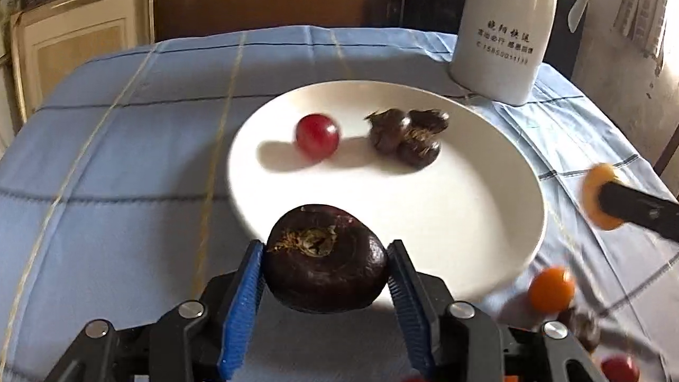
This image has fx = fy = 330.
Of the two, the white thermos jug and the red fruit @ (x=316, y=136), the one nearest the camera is the red fruit.
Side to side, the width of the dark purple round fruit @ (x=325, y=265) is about 1.8 inches.
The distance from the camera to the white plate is 9.8 inches.
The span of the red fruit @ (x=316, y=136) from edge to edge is 1.5 inches.
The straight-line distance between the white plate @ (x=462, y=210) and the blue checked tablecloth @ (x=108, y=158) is 13.1 inches.
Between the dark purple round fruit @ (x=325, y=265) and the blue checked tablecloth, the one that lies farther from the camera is the blue checked tablecloth.
